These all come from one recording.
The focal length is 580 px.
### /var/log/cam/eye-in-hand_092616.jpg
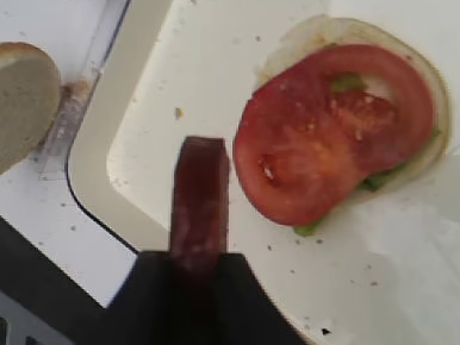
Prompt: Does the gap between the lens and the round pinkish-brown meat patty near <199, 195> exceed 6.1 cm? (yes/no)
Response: Yes

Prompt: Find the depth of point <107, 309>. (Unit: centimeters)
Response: 9.3 cm

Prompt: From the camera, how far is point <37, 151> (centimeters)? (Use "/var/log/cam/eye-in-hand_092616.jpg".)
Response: 36.5 cm

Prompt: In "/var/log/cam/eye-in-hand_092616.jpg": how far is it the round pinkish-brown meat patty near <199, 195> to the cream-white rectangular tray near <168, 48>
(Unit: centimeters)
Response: 21.8 cm

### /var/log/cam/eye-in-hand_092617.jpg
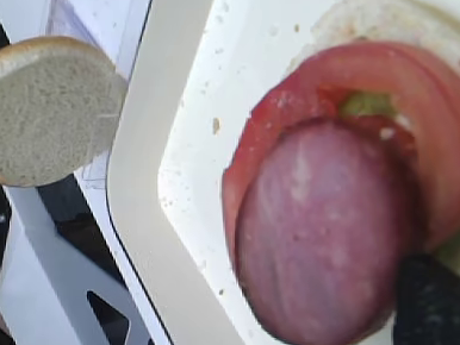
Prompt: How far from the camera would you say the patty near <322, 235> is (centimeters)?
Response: 13.3 cm

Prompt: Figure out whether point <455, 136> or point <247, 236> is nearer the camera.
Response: Point <455, 136>

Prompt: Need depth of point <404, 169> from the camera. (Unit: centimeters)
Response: 13.6 cm

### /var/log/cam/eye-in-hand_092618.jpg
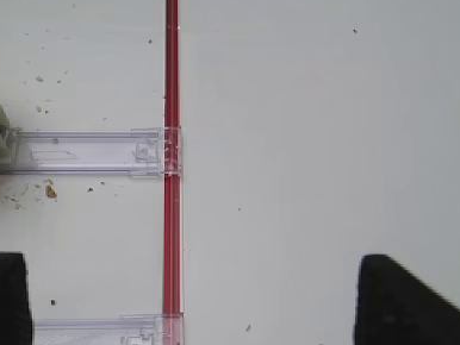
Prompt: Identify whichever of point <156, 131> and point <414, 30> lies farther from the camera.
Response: Point <414, 30>

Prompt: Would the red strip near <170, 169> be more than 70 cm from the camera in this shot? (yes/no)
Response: No

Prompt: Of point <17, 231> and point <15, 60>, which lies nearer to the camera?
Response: Point <17, 231>

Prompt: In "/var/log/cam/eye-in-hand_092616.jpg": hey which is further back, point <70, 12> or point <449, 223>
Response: Point <70, 12>

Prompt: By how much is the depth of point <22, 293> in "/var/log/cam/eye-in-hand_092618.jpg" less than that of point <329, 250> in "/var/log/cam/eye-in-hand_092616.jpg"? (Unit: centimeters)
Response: 17.5 cm

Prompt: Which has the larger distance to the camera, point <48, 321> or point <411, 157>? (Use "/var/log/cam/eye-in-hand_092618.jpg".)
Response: Point <411, 157>

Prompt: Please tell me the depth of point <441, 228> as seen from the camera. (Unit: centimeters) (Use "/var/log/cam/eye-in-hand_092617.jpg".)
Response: 13.2 cm

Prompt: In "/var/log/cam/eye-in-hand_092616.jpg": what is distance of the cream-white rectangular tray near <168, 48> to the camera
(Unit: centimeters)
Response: 31.6 cm

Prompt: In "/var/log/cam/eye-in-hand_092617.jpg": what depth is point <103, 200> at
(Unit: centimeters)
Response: 35.7 cm

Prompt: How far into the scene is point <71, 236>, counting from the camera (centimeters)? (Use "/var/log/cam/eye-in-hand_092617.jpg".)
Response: 43.7 cm

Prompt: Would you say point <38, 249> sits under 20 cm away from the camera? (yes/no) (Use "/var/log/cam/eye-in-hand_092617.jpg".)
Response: No

